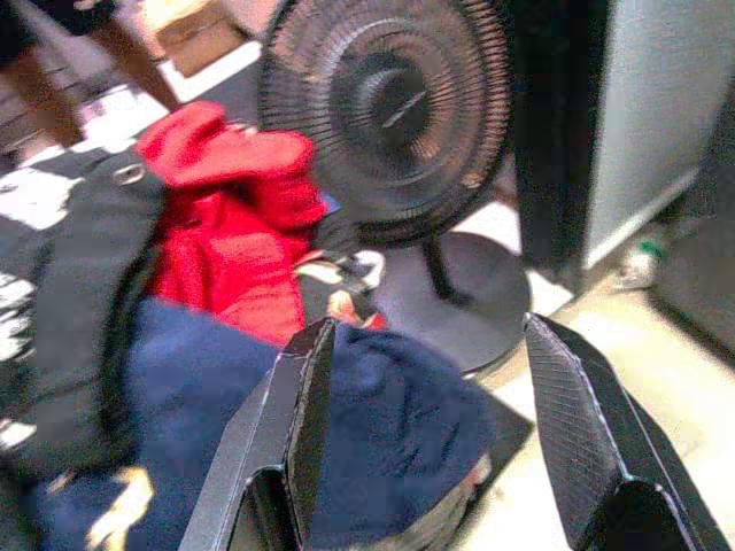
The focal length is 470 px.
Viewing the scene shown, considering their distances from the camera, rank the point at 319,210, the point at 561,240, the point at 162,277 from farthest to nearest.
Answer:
the point at 561,240
the point at 319,210
the point at 162,277

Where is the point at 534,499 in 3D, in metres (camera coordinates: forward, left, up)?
(0.699, -0.245, -0.336)

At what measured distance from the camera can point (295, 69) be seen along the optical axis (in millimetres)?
495

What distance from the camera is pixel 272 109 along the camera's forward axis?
50.5cm

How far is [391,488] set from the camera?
0.845 ft

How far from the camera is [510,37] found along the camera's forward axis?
0.549 m

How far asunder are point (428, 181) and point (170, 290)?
430 millimetres

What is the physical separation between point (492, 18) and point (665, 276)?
57.7 centimetres

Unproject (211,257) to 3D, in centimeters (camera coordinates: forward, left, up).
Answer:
(25.7, 8.8, 1.0)

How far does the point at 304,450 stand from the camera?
7.9 centimetres

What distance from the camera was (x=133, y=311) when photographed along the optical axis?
0.219m

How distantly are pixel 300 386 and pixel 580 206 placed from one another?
75.5 centimetres

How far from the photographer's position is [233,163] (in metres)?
0.289

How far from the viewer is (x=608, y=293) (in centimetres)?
86.0

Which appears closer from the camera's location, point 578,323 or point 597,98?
point 597,98

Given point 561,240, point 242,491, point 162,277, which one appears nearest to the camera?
point 242,491

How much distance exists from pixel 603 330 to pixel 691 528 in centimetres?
85.9

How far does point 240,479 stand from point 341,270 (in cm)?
21.7

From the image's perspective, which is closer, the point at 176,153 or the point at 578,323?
the point at 176,153

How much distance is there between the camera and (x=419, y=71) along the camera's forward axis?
53.3cm

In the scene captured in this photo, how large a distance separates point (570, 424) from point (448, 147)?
554mm

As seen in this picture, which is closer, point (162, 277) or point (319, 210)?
point (162, 277)

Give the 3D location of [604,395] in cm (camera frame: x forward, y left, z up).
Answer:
(7.9, -3.9, -2.0)
